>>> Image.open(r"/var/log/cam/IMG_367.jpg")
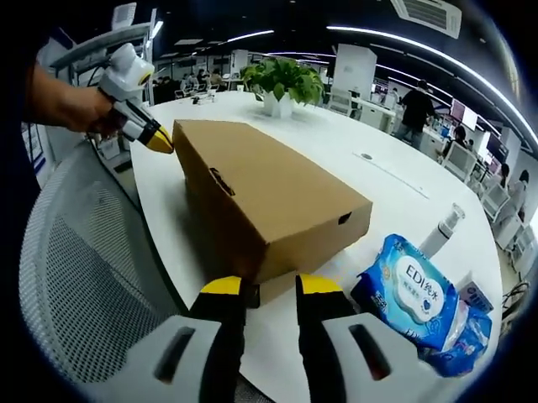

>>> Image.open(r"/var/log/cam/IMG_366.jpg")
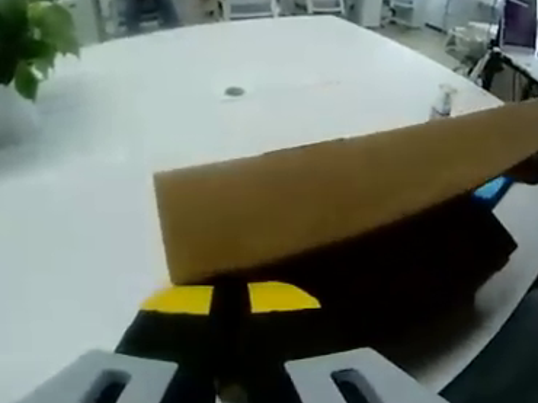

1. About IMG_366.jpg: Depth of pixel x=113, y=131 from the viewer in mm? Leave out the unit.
477
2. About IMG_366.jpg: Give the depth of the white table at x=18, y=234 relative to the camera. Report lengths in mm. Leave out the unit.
307
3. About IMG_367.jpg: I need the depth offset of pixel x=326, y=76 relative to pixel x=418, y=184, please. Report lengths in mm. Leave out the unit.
4187
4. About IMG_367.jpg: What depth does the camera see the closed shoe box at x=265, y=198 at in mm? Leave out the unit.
130
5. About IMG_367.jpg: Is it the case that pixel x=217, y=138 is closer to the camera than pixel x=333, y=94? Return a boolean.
true
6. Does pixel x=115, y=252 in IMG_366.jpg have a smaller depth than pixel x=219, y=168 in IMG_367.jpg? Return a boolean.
false
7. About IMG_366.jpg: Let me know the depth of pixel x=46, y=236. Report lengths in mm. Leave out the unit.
315
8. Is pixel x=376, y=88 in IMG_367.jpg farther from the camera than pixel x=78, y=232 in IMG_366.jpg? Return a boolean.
true
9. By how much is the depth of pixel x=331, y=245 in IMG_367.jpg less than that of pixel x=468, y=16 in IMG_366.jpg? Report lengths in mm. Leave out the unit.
3072
